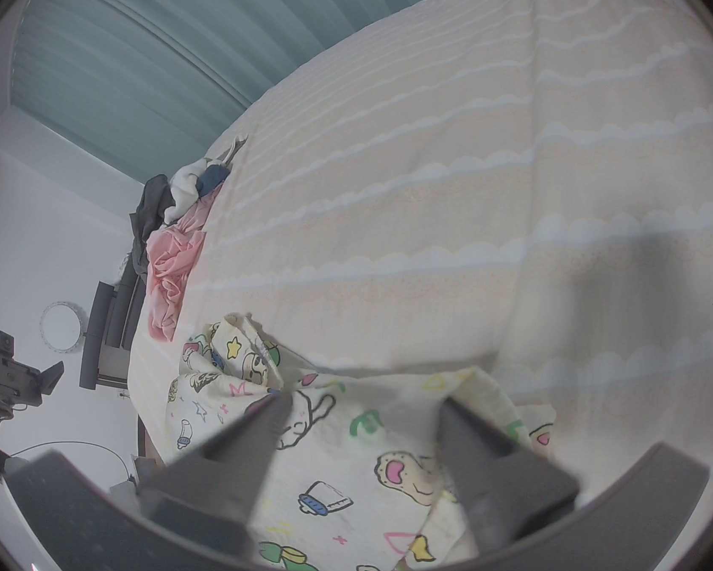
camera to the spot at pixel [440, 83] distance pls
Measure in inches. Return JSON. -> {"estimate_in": 7.5}
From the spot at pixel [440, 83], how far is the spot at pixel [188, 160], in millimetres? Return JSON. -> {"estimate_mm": 2112}
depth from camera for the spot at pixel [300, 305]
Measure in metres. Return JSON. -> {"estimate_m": 0.192}
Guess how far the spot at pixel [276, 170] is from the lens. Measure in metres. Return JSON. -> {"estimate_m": 0.325}
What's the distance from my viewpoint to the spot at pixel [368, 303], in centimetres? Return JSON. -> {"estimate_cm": 15.7}
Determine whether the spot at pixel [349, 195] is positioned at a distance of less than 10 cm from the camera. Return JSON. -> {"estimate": false}
